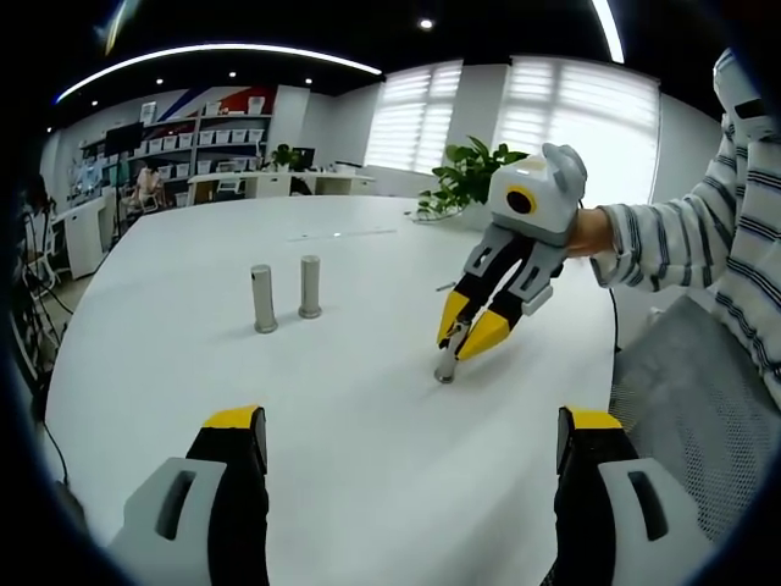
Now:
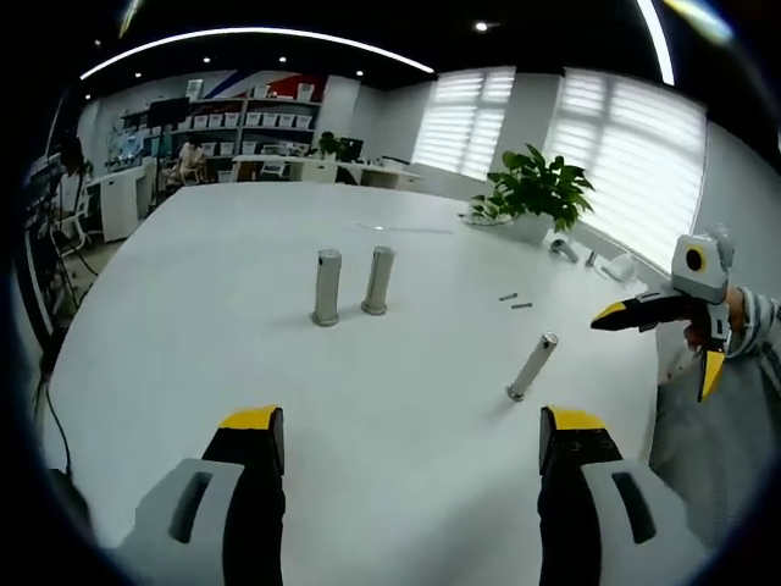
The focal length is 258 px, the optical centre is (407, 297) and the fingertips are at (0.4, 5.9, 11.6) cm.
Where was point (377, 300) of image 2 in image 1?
[311, 305]
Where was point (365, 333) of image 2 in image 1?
[302, 336]
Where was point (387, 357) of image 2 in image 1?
[321, 354]
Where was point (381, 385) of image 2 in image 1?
[315, 379]
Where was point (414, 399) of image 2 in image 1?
[345, 390]
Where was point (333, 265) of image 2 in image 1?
[264, 278]
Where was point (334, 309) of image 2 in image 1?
[272, 317]
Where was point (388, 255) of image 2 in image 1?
[314, 263]
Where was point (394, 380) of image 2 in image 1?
[328, 374]
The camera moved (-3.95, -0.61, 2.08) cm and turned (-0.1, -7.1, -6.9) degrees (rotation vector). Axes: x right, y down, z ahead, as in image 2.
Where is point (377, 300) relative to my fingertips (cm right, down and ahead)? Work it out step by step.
Match in image 1: (311, 305)
Lens distortion: too large to triangulate
Estimated depth ≈ 24.8 cm
Right of the camera = (x − centre x) × depth ÷ focal length = (377 − 407) × 24.8 ÷ 258 = -2.9 cm
Down from the camera = (y − centre y) × depth ÷ focal length = (300 − 297) × 24.8 ÷ 258 = 0.3 cm
From the fingertips = (right, down, depth) − fingertips = (-2.9, 0.3, 24.8) − (0.4, 5.9, 11.6) = (-3.3, -5.6, 13.2) cm
Is that point where the fingertips would close? no
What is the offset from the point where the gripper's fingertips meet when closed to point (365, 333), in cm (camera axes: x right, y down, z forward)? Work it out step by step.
Match in image 1: (302, 336)
Lens distortion: too large to triangulate
Estimated depth ≈ 22.4 cm
Right of the camera = (x − centre x) × depth ÷ focal length = (365 − 407) × 22.4 ÷ 258 = -3.6 cm
Down from the camera = (y − centre y) × depth ÷ focal length = (333 − 297) × 22.4 ÷ 258 = 3.1 cm
From the fingertips = (right, down, depth) − fingertips = (-3.6, 3.1, 22.4) − (0.4, 5.9, 11.6) = (-4.0, -2.8, 10.8) cm
Is that point where the fingertips would close? no
